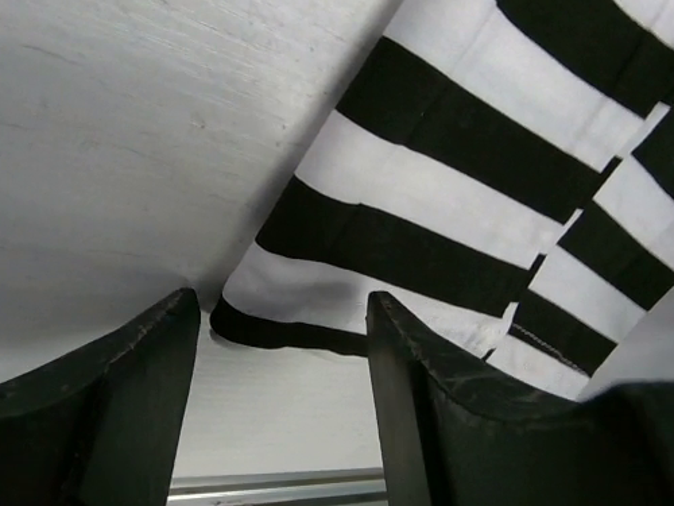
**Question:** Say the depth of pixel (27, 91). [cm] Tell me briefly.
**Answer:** Along the camera's viewing axis, pixel (27, 91) is 10.2 cm out.

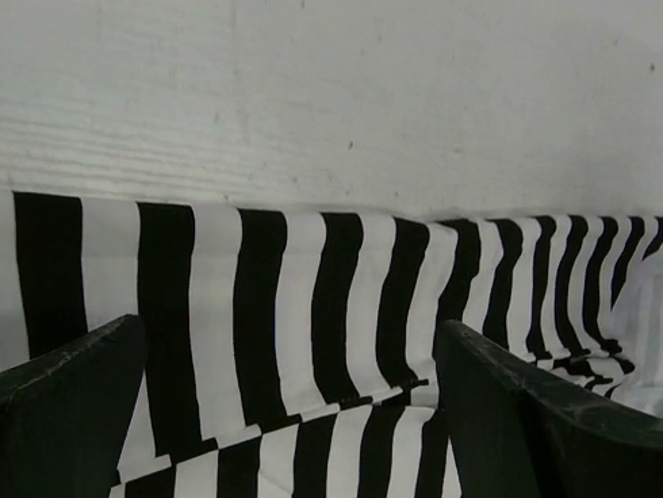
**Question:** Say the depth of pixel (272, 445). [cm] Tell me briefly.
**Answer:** Along the camera's viewing axis, pixel (272, 445) is 23.1 cm out.

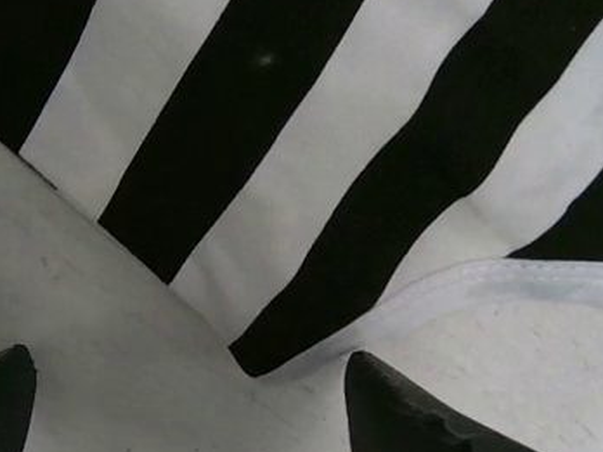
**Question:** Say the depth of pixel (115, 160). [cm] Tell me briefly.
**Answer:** Along the camera's viewing axis, pixel (115, 160) is 13.0 cm out.

